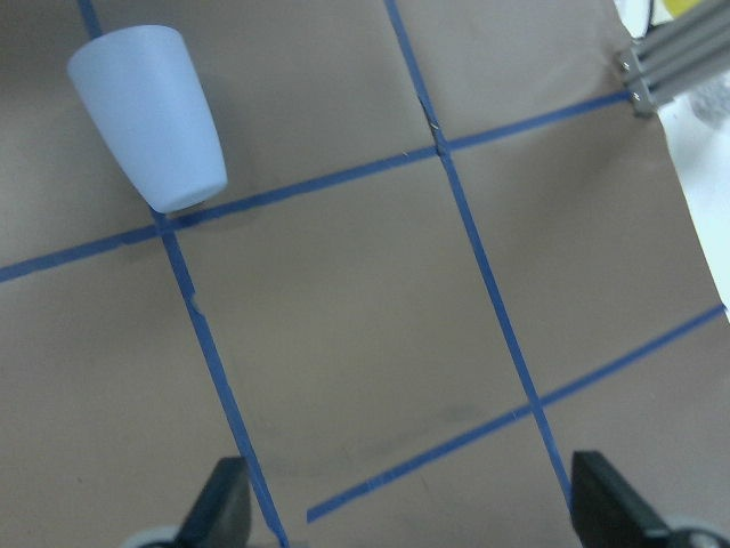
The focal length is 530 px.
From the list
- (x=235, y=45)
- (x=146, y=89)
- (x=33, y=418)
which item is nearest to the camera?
(x=146, y=89)

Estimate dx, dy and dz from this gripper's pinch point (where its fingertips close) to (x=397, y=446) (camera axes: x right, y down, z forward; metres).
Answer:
(0.013, 0.081, 0.268)

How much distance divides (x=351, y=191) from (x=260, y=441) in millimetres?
210

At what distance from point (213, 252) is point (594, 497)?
0.33 metres

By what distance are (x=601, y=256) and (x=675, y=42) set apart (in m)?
0.21

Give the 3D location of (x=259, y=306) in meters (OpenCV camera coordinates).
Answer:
(-0.082, 0.024, 0.408)

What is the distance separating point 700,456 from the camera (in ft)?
1.69

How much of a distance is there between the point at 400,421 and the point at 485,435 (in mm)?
78

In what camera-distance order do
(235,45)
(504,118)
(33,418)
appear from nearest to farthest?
(33,418) → (235,45) → (504,118)

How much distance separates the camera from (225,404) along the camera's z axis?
394 mm

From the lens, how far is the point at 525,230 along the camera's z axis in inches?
19.02

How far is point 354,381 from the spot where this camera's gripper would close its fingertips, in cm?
26.5

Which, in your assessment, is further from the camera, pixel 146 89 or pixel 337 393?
pixel 337 393

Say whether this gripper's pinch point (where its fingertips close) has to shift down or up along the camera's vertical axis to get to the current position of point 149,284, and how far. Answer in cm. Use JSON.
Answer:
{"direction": "up", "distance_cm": 5.1}

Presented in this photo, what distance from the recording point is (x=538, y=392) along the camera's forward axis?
47.1 centimetres

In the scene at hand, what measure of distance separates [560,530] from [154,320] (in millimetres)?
385

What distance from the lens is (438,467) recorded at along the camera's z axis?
17.20 inches

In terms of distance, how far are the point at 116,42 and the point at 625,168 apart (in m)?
0.46

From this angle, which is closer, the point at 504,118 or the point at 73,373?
the point at 73,373

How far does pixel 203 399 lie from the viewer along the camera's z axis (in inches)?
15.33

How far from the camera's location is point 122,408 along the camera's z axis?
37.3 cm

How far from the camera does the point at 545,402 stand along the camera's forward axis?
472 millimetres

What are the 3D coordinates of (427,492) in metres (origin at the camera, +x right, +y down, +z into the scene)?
(0.049, 0.177, 0.432)

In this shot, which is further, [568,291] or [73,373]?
[568,291]

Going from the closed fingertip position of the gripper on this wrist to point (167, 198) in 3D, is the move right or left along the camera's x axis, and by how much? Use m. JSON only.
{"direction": "left", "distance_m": 0.141}

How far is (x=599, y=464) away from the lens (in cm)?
13.5

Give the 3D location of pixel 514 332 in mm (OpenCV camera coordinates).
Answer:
(132, 50, 470)
